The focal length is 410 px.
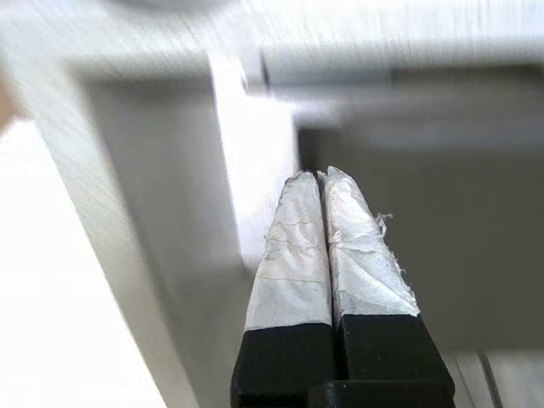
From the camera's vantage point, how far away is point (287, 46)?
0.241 metres

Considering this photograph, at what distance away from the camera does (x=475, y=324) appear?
0.351m

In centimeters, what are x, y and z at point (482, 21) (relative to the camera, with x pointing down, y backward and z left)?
(-10.5, -23.4, -12.2)

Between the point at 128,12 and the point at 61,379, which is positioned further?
the point at 61,379

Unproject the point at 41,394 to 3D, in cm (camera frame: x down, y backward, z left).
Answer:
(44.0, -95.8, 53.3)

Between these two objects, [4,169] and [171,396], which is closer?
[171,396]

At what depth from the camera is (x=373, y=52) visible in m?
0.244

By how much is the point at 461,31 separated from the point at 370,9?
2.20 inches

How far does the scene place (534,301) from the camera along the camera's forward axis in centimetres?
33.1

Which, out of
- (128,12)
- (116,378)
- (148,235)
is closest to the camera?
(128,12)

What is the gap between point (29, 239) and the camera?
4.474 feet

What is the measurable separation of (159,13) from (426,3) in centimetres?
14.9

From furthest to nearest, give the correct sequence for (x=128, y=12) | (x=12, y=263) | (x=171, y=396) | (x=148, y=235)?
(x=12, y=263) → (x=171, y=396) → (x=148, y=235) → (x=128, y=12)

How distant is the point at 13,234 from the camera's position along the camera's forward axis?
1.388 m

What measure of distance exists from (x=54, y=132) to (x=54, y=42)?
6.1cm

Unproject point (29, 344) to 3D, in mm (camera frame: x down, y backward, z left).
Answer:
(358, -1060, 619)

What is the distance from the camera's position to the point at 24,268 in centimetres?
126.4

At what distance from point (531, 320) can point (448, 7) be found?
270 mm

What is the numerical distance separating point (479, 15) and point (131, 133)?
24.5cm

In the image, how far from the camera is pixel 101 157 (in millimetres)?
283

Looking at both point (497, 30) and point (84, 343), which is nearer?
point (497, 30)

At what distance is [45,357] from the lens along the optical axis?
3.378 ft
